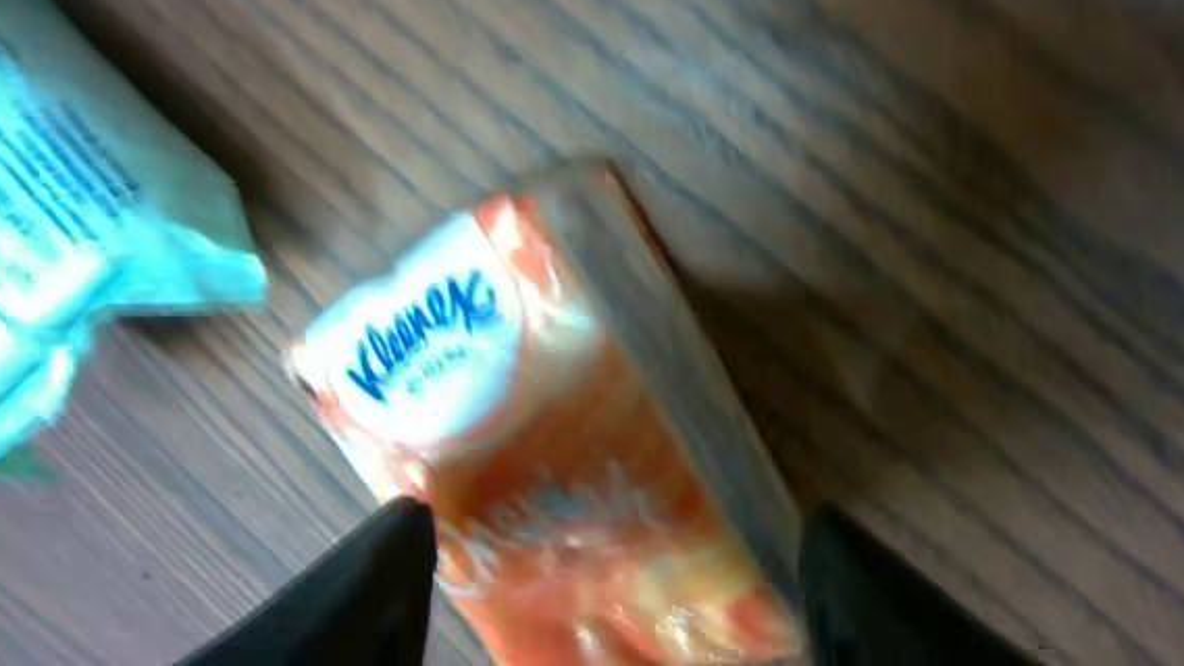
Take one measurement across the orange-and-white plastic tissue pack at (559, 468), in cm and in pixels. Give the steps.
Actual size ≈ 4.9 cm
Edges: (439, 534), (728, 377)
Apparent size = √((728 - 439)² + (534 - 377)²) = 329 px
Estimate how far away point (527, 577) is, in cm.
9.8
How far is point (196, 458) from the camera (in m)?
0.156
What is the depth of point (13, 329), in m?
0.100
